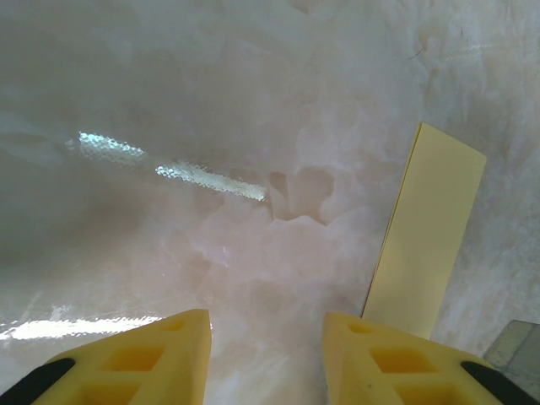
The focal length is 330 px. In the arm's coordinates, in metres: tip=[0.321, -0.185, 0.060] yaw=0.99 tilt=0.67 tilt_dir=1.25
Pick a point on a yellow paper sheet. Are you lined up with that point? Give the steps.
Yellow paper sheet: at (443, 172)
Spot straight below the gripper: (193, 264)
Error right in the image ≈ 0.180 m
Error up in the image ≈ 0.018 m
Image right, in the arm's axes = (cos(yaw), sin(yaw)) = (cos(0.99), sin(0.99)) = (0.549, 0.836)
Image up, in the arm's axes = (-sin(yaw), cos(yaw)) = (-0.836, 0.549)
Move = error right * image right + error up * image up = 0.180 * (0.549, 0.836) + 0.018 * (-0.836, 0.549) = (0.084, 0.160) m
New position = tip + move = (0.321, -0.185) + (0.084, 0.160) = (0.405, -0.025) m
Distance to move = sqrt(0.084^2 + 0.160^2) = 0.181 m
Lined up (within 0.02 m)? 0.181 >= 0.02, so no
